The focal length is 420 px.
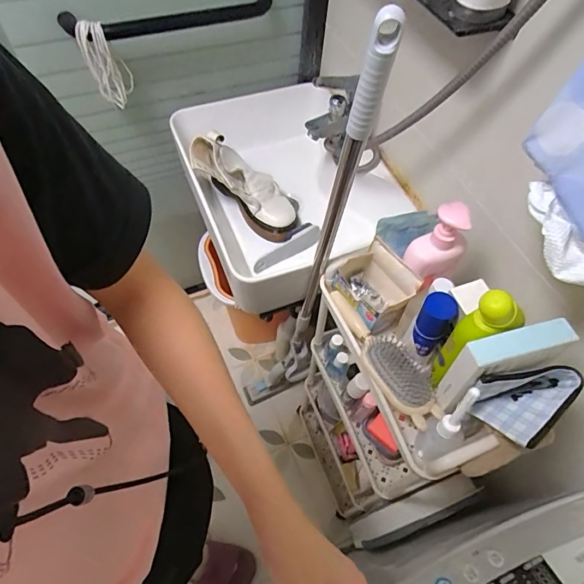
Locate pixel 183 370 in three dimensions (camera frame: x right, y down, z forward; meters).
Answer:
(-0.090, 0.065, 0.351)

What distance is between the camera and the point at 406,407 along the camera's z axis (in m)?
0.547

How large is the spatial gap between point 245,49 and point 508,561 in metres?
0.919

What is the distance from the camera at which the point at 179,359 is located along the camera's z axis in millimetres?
351

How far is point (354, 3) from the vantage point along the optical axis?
749 mm

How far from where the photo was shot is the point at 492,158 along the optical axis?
64.0 centimetres

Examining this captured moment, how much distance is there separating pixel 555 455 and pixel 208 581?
0.907 m

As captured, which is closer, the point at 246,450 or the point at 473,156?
the point at 246,450

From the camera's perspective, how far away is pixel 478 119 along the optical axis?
62.4 centimetres

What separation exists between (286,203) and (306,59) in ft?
1.113

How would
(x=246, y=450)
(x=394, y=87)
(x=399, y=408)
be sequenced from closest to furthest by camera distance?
(x=246, y=450) < (x=399, y=408) < (x=394, y=87)

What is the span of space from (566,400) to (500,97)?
40.0cm

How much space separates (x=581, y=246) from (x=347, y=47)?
2.189ft

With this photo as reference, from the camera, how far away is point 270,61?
34.11 inches

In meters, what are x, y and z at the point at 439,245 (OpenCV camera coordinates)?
(0.206, -0.065, 0.591)

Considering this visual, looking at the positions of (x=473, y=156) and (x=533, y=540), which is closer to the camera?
(x=533, y=540)

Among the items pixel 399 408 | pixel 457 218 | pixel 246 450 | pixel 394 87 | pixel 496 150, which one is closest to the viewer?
pixel 246 450

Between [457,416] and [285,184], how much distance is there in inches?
24.16

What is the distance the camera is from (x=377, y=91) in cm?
35.3

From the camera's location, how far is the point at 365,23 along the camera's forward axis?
739mm

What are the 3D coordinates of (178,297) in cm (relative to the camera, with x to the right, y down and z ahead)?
(-9.9, 0.5, 37.0)

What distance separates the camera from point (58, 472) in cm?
30.8
